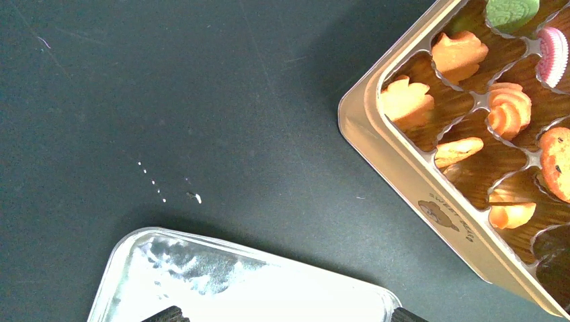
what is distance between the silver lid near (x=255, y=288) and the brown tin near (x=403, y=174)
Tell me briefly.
Around 11.4 cm.
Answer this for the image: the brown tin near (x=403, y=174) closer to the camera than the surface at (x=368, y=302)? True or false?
True
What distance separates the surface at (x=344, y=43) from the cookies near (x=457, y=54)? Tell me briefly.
Straight line: 6.8 cm.
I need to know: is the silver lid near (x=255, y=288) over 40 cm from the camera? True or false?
False
